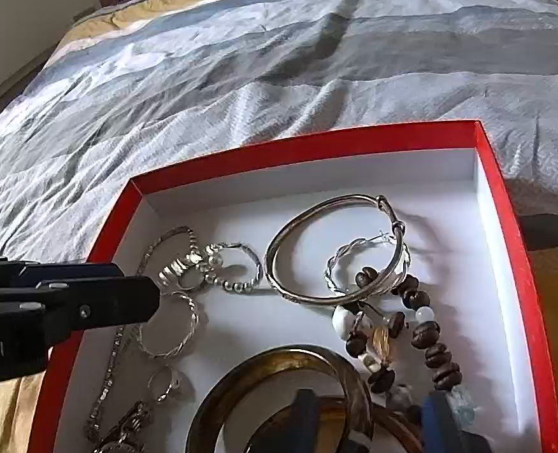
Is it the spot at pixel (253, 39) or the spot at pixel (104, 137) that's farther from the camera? the spot at pixel (253, 39)
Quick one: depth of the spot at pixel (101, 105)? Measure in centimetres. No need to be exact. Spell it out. fifty-four centimetres
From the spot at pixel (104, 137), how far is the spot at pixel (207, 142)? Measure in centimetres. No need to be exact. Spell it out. nineteen centimetres
